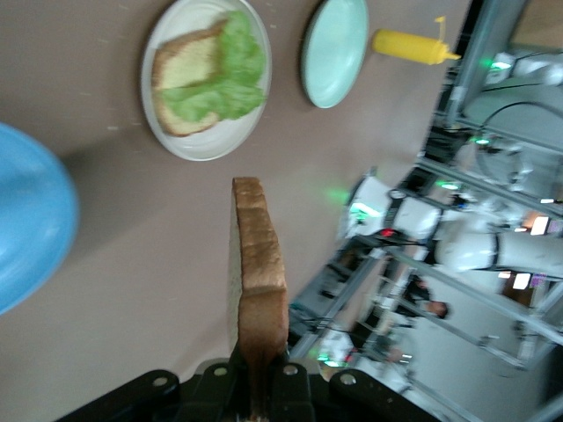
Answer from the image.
pixel (265, 98) depth (m):
0.547
nearest pick (pixel (79, 62), pixel (128, 167)):
pixel (79, 62)
depth at pixel (201, 16) (m):
0.389
d(pixel (128, 167), pixel (526, 271)) (m):
0.978
depth at pixel (526, 271) (m):
0.890
pixel (226, 71) depth (from camera) (m):
0.427
pixel (336, 218) depth (m):
1.069
